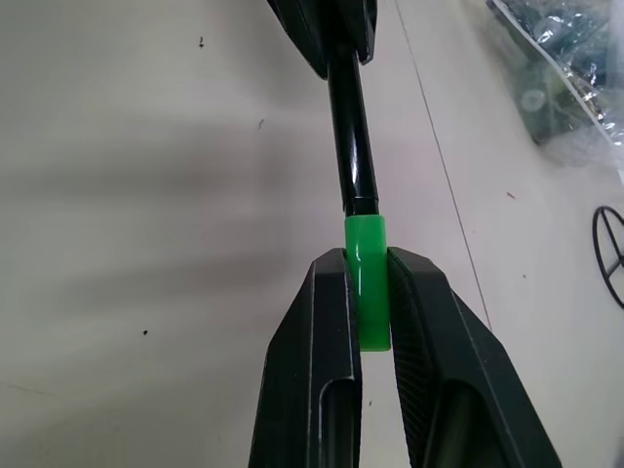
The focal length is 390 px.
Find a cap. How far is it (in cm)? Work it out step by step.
Location: (368, 277)
Endpoints: (364, 216), (372, 350)
Span in pixels = √((372 − 364)² + (350 − 216)²) = 134 px
Real span ≈ 3.3 cm
Distance from the camera = focal length × real span ÷ span in pixels = 390 × 3.3 ÷ 134 = 9.6 cm
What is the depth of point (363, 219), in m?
0.100
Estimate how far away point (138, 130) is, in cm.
17.4
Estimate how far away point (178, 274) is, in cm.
16.6
